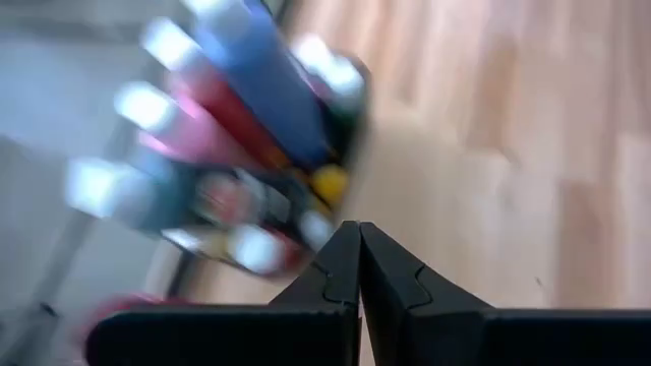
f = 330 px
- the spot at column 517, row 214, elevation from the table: 0.0 cm
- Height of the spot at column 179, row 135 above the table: 14.2 cm
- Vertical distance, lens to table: 30.0 cm
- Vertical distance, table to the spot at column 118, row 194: 17.3 cm
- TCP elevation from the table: 19.2 cm
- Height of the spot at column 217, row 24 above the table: 17.6 cm
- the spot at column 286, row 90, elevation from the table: 11.6 cm
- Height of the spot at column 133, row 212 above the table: 16.0 cm
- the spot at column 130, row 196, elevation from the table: 16.8 cm
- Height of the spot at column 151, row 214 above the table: 15.6 cm
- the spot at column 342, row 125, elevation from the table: 5.4 cm
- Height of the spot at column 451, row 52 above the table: 0.0 cm
